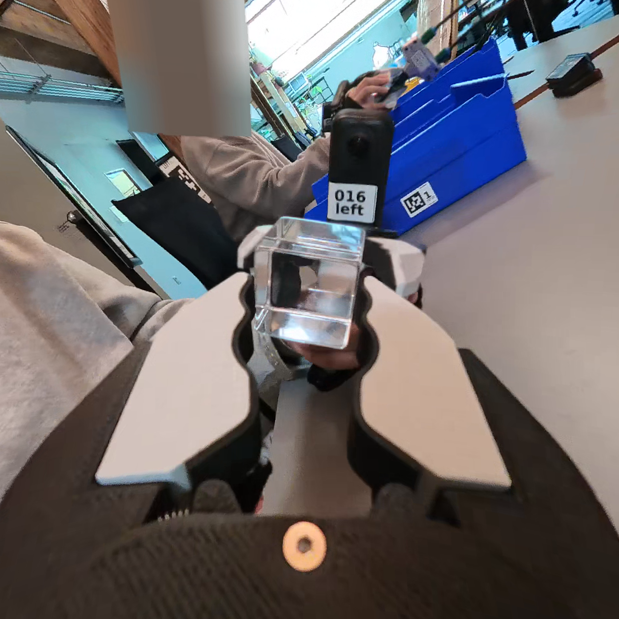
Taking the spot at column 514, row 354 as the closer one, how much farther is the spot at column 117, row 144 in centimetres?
455.8 cm.
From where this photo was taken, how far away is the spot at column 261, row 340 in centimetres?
34.3 cm.
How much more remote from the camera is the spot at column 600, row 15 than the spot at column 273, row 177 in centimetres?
259.7 cm.
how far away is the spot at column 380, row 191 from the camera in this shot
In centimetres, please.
27.0 cm.
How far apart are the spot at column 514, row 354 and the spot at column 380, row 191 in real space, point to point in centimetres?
14.7 cm.
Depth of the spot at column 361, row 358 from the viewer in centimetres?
10.8 cm.
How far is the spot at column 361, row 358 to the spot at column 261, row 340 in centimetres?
24.3 cm.
